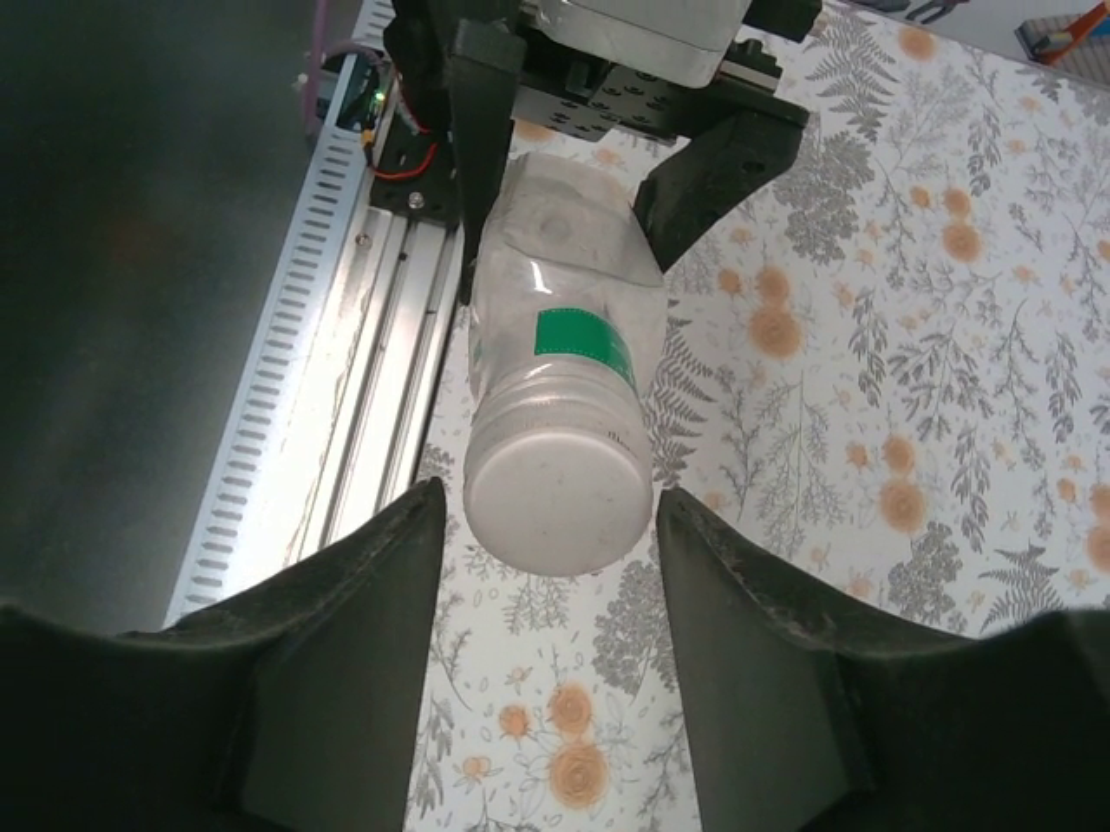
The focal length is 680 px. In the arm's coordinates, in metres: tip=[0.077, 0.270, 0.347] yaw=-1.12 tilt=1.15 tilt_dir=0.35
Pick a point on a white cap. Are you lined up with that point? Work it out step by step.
White cap: at (557, 494)
Going straight down, the gripper lands at: (550, 500)
Offset right in the picture ≈ 0.000 m
Offset up in the picture ≈ -0.001 m
Picture right, in the arm's axes = (cos(yaw), sin(yaw)) = (cos(-1.12), sin(-1.12)) = (0.436, -0.900)
Picture up, in the arm's axes = (-sin(yaw), cos(yaw)) = (0.900, 0.436)
Move = offset right * picture right + offset up * picture up = 0.000 * (0.436, -0.900) + (-0.001) * (0.900, 0.436) = (-0.001, 0.000) m
Goal = tip + move = (0.077, 0.270) + (-0.001, 0.000) = (0.076, 0.270) m
Length of the move = sqrt((-0.001)^2 + 0.000^2) = 0.001 m
Lined up (within 0.02 m)? 0.001 < 0.02, so yes
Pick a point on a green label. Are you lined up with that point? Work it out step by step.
Green label: at (564, 330)
Going straight down, the gripper lands at: (550, 500)
Offset right in the picture ≈ 0.005 m
Offset up in the picture ≈ 0.042 m
Picture right, in the arm's axes = (cos(yaw), sin(yaw)) = (cos(-1.12), sin(-1.12)) = (0.436, -0.900)
Picture up, in the arm's axes = (-sin(yaw), cos(yaw)) = (0.900, 0.436)
Move = offset right * picture right + offset up * picture up = 0.005 * (0.436, -0.900) + 0.042 * (0.900, 0.436) = (0.040, 0.014) m
Goal = tip + move = (0.077, 0.270) + (0.040, 0.014) = (0.117, 0.284) m
Length of the move = sqrt(0.040^2 + 0.014^2) = 0.042 m
Lined up (within 0.02 m)? 0.042 >= 0.02, so no
